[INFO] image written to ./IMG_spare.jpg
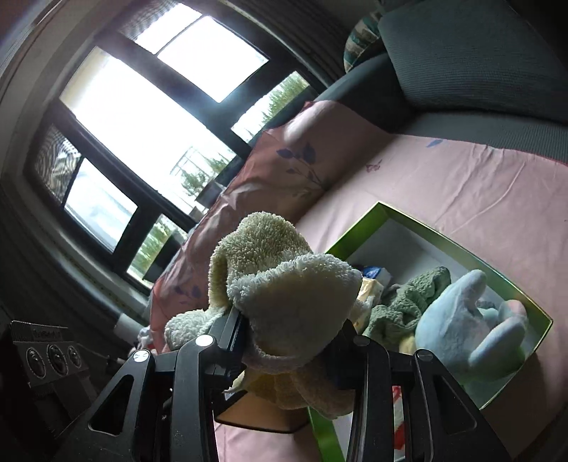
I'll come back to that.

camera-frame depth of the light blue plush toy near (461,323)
Approximately 8.9 centimetres.
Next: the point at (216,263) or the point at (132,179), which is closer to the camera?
Closer: the point at (216,263)
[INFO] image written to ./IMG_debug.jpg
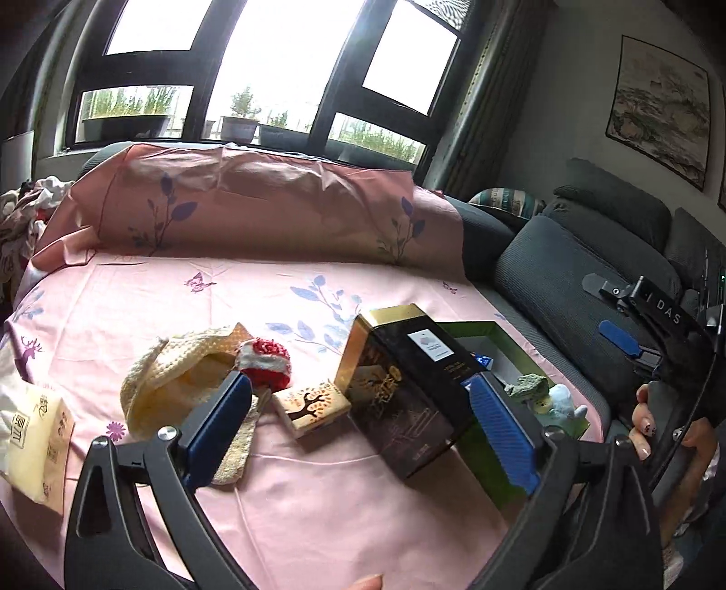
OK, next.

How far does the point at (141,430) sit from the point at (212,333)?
I get 13.4 centimetres.
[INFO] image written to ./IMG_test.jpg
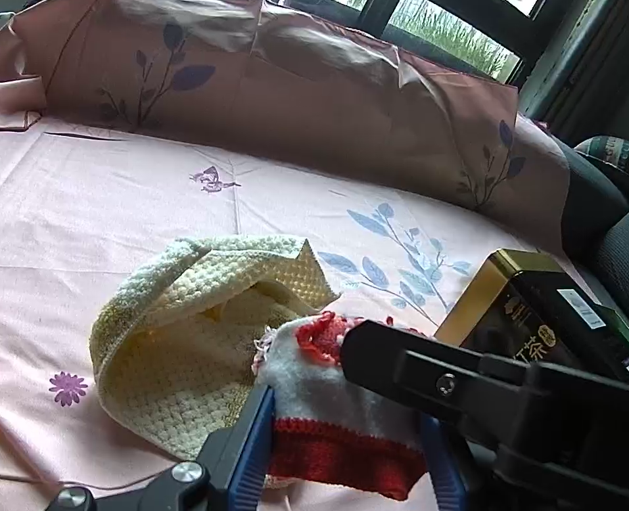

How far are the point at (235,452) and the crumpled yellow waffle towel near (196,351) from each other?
17.0 centimetres
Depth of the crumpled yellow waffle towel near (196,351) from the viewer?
It's about 24.0 centimetres away.
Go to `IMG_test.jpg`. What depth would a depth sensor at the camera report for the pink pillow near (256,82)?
Roughly 52.7 centimetres from the viewpoint.
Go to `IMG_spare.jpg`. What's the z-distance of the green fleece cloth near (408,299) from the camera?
It's 14.8 centimetres away.
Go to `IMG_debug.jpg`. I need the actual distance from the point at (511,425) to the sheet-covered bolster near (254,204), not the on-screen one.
The distance is about 58.5 centimetres.
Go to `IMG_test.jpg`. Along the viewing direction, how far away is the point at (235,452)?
Estimated at 8.0 centimetres.
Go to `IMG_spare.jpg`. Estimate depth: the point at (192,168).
Estimated at 124.8 centimetres.
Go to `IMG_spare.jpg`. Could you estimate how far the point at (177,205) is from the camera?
It's about 125.4 centimetres away.
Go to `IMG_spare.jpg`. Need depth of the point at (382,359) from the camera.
Depth: 6.5 centimetres.
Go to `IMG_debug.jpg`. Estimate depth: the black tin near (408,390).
It's 22.6 centimetres away.
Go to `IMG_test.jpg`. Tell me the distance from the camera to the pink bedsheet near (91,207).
I'd estimate 32.5 centimetres.
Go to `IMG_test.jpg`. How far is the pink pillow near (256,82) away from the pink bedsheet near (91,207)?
About 30.4 centimetres, straight-line.
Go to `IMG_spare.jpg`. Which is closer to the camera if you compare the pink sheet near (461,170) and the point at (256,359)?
That would be the point at (256,359).
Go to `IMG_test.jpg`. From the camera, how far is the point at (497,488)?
6.4 centimetres, roughly.
